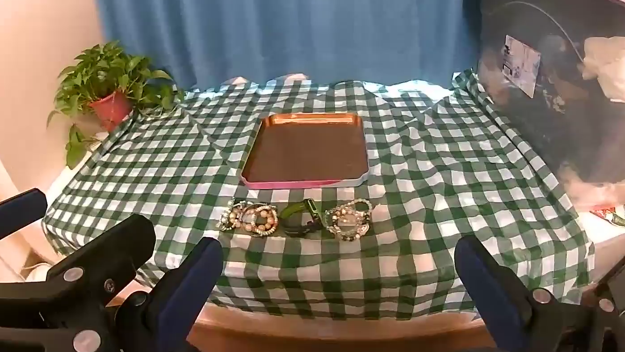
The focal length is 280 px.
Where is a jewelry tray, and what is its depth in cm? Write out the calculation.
Location: (306, 149)
Edges: (249, 151), (366, 149)
Size in the image = sqrt((366 - 249)^2 + (151 - 149)^2) = 117 px
Actual size ≈ 26.0 cm
Distance from the camera = focal length * actual size / size in the image = 280 * 26.0 / 117 = 62.2 cm
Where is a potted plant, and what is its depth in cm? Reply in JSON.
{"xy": [107, 82], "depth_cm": 59.9}
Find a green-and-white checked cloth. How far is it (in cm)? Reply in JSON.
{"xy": [450, 169], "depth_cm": 52.3}
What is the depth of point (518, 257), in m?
0.35
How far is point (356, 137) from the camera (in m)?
0.64
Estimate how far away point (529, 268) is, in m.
0.34
